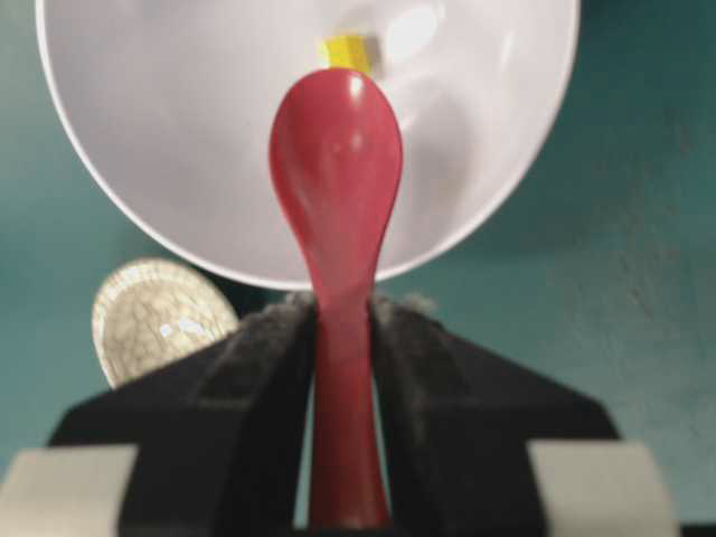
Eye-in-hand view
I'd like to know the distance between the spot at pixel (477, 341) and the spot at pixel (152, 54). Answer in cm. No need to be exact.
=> 16 cm
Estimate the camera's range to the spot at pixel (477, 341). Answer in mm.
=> 281 mm
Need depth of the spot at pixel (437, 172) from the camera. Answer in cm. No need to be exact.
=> 23 cm
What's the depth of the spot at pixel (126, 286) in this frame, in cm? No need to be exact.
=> 28 cm
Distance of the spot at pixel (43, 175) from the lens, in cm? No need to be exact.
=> 29 cm
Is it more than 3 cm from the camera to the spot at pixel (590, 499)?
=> Yes
